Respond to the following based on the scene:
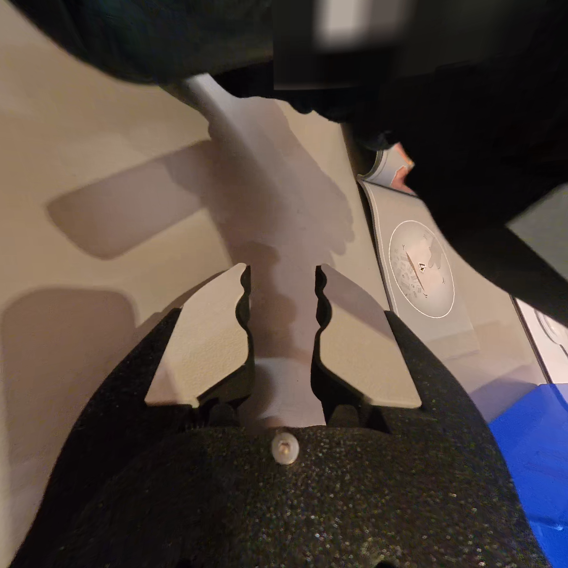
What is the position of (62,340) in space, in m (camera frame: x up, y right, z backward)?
(-0.025, -0.099, -0.106)

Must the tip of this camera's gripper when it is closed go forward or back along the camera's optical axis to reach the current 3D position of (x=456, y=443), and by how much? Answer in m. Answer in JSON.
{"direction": "back", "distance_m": 0.090}

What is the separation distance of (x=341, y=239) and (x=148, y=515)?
0.673ft

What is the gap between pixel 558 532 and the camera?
0.107m

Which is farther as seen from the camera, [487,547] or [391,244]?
[391,244]

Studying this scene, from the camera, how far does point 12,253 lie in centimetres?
10.8

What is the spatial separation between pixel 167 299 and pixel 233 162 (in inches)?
4.61

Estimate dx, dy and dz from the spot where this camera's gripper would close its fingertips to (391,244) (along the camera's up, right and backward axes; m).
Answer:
(0.030, 0.108, -0.095)

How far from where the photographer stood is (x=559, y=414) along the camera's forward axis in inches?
8.20

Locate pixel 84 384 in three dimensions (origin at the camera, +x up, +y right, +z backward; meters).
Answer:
(-0.044, -0.088, -0.105)

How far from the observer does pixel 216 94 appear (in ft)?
0.647

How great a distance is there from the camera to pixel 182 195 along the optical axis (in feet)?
0.510

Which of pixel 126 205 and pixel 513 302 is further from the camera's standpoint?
pixel 513 302

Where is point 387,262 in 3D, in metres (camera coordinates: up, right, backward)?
(0.021, 0.099, -0.229)

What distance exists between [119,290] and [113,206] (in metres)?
0.049

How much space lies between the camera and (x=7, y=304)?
0.334ft

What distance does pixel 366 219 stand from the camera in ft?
0.787

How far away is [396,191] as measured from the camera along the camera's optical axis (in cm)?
27.2

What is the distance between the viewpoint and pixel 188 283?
14.0 centimetres

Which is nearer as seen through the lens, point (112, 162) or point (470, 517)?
point (470, 517)

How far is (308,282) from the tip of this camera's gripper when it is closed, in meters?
0.043

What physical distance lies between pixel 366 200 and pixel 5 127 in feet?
0.860

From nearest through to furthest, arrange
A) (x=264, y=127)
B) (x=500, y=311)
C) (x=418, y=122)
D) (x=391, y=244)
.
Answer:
1. (x=418, y=122)
2. (x=264, y=127)
3. (x=391, y=244)
4. (x=500, y=311)

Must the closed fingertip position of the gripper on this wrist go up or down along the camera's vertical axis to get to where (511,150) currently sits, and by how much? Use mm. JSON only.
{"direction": "up", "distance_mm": 19}

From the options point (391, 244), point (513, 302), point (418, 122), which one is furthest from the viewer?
point (513, 302)

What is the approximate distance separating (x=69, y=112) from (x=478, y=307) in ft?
1.359

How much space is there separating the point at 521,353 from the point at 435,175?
379 mm
